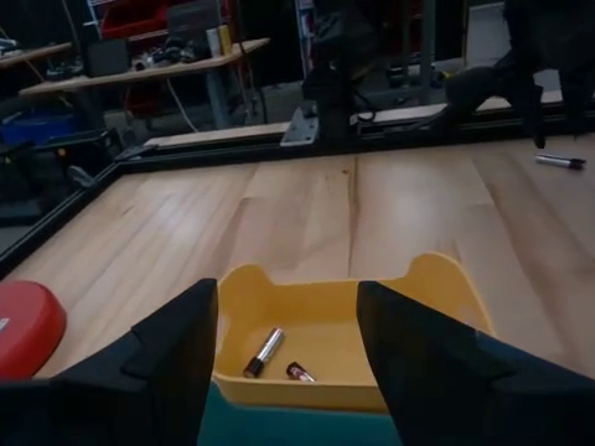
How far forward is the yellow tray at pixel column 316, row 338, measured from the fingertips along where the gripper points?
5.8 inches from the fingertips.
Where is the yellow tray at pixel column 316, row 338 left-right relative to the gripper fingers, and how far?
1.5 inches right, more or less.
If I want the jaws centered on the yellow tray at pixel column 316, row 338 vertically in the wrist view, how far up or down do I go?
Roughly 4.7 inches down.
